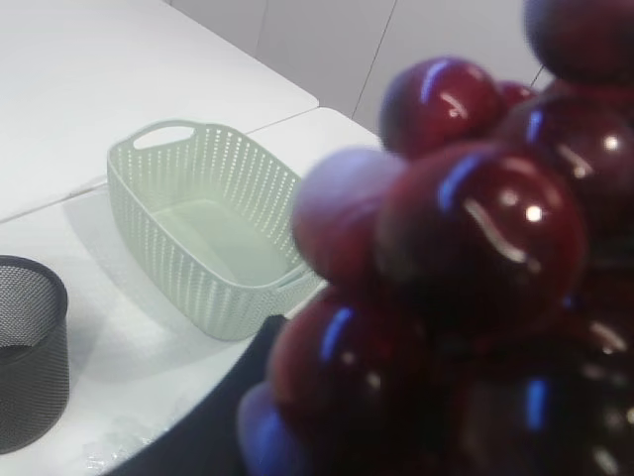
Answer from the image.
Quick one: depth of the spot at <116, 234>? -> around 0.48 m
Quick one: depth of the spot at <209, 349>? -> around 0.42 m
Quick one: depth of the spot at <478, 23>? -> around 1.10 m
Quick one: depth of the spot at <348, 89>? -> around 1.37 m
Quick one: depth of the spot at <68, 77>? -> around 0.67 m
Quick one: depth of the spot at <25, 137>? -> around 0.55 m
